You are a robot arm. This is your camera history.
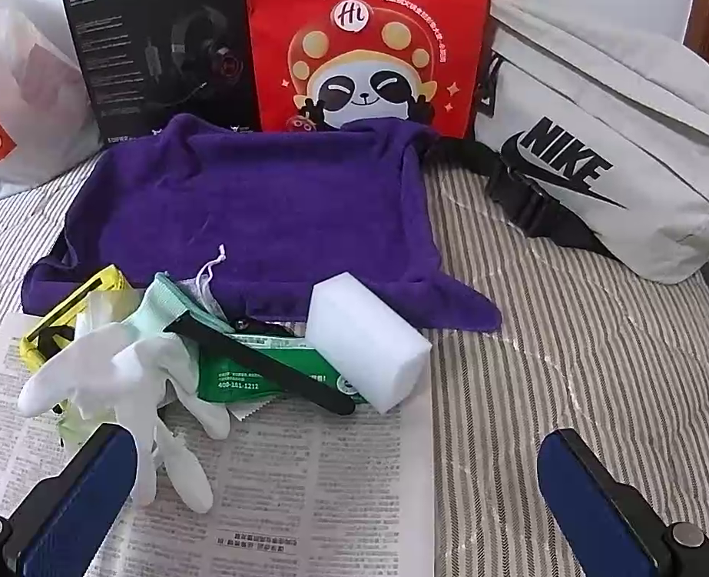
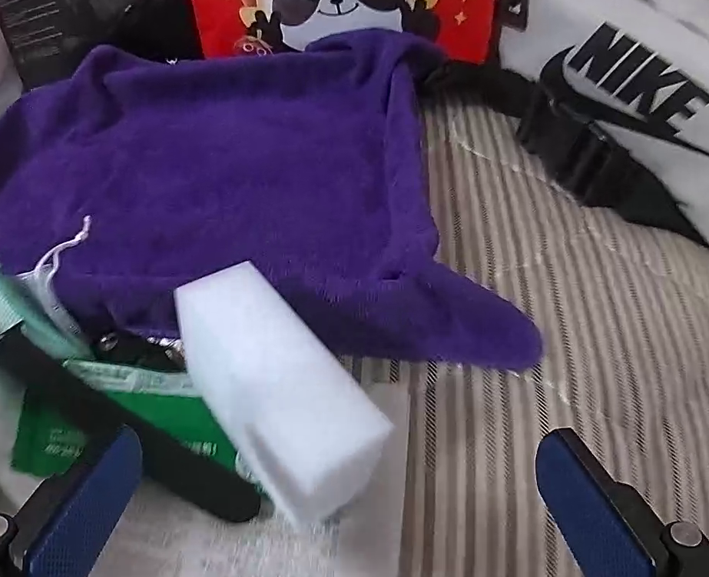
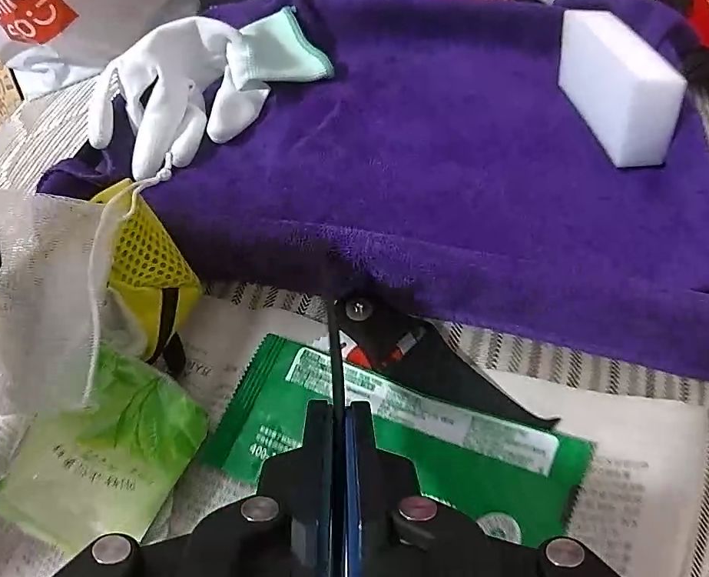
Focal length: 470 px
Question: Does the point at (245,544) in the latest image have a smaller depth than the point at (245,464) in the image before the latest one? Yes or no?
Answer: yes

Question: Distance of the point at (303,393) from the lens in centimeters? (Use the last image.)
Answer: 16.5

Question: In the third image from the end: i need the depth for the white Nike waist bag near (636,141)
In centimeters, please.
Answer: 33.2

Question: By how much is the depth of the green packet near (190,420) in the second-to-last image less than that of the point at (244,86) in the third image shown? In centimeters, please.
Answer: 7.7

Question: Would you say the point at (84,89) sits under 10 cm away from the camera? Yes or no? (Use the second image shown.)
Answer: no

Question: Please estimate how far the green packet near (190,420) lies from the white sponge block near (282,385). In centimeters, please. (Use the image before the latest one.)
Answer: 6.2

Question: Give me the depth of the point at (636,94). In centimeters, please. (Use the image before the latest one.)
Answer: 22.4

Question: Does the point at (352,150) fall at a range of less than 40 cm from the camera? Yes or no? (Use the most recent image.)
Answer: yes

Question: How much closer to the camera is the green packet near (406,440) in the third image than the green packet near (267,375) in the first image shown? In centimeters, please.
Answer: 15.1

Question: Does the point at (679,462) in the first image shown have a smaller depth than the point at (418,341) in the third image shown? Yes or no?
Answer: no

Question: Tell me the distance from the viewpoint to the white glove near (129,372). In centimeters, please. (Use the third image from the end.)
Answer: 24.5

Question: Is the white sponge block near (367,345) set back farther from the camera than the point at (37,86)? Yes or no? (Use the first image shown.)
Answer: no

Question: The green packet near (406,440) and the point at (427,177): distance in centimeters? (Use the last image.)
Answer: 12.4

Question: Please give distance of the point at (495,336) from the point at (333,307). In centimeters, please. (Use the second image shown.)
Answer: 6.7

